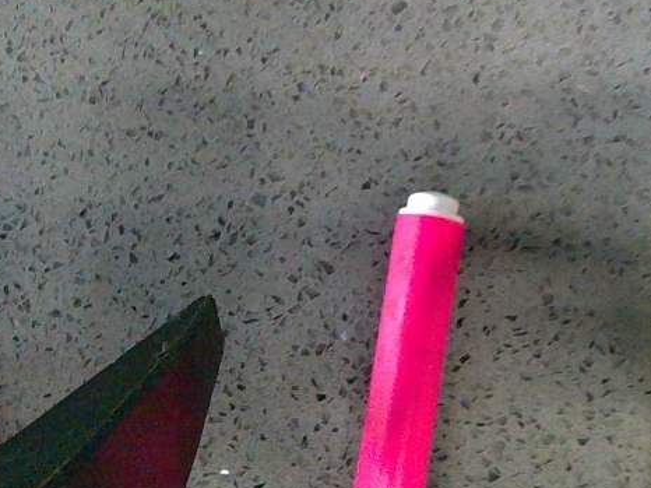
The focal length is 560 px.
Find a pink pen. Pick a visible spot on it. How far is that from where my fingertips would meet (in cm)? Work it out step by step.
Where the fingertips would meet: pixel (437, 315), depth ≈ 10.0 cm
Pink pen: pixel (428, 238), depth ≈ 12.0 cm
Forward = object depth − fingertip depth = 12.0 − 10.0 = 2.0 cm
Right of the fingertips ≈ 0.0 cm
Down from the fingertips ≈ -1.2 cm
Straight-line distance = √(forward² + right² + down²) = √(2.0² + 0.0² + (-1.2)²) = 2.3 cm
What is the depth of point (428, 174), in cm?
13.4
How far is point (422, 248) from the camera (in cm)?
12.0
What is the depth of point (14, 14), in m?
0.152
